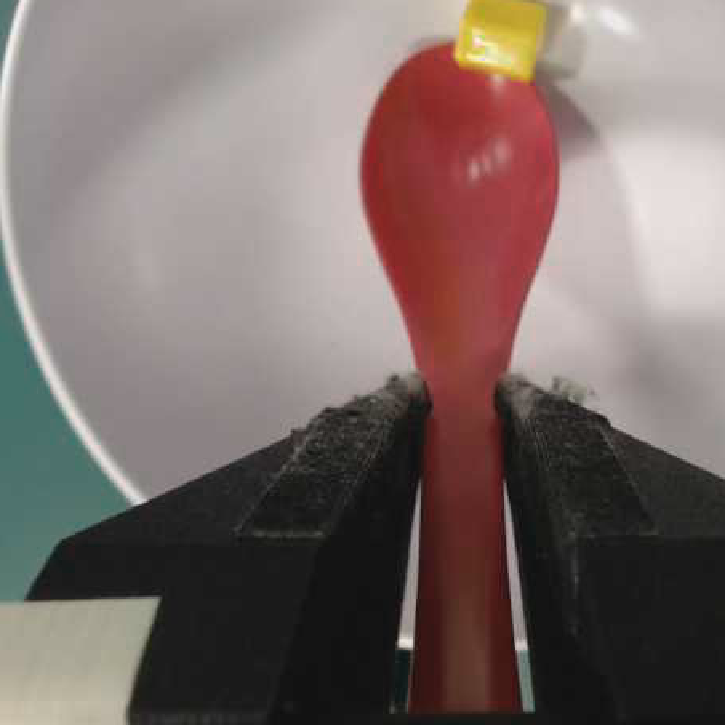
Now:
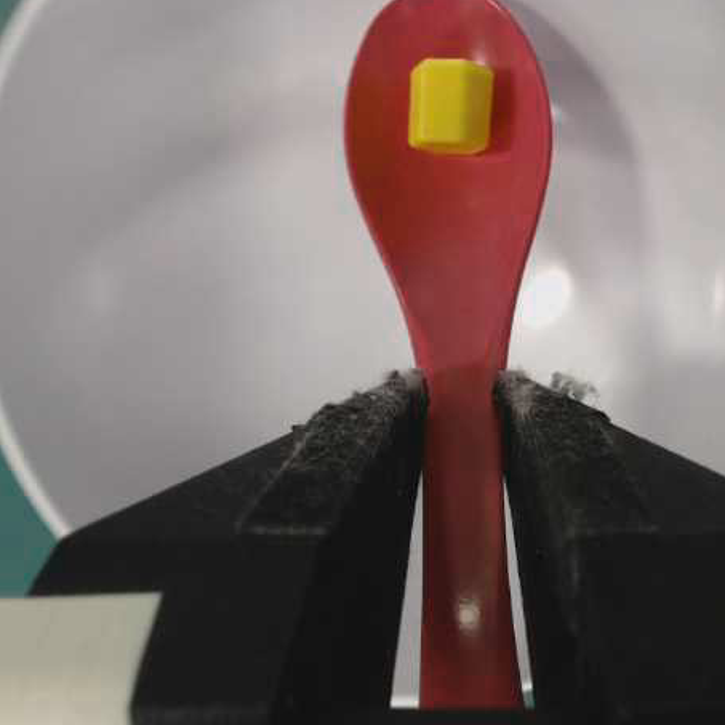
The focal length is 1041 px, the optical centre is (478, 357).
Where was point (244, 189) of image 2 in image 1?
[280, 99]
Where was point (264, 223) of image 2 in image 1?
[304, 133]
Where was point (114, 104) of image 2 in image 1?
[136, 21]
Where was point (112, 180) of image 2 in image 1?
[141, 102]
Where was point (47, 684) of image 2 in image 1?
on the gripper
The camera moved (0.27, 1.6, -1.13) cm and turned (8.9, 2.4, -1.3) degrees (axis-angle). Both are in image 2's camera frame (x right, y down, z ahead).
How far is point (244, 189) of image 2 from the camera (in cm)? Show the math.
Same point in image 1: (280, 99)
Lens distortion: small
Corrected for the turn = (280, 99) rotated by (-8.9, -2.4, 1.3) degrees = (244, 259)
Parallax in y = 259 − 189 = 70 px
Pixels from centre = 259 − 357 = -98 px
Depth = (focal length × move down − pixels from centre × move ahead) / parallax = (1041 × 1.6 − (-98) × (-1.13)) / 70 = (1665.6 − 110.74) / 70 = 1554.86 / 70 = 22.2 cm
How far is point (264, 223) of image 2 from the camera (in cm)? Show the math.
Same point in image 1: (304, 133)
Lens distortion: small
Corrected for the turn = (304, 133) rotated by (-8.9, -2.4, 1.3) degrees = (266, 293)
Parallax in y = 293 − 223 = 70 px
Pixels from centre = 293 − 357 = -64 px
Depth = (focal length × move down − pixels from centre × move ahead) / parallax = (1041 × 1.6 − (-64) × (-1.13)) / 70 = (1665.6 − 72.32) / 70 = 1593.28 / 70 = 22.8 cm
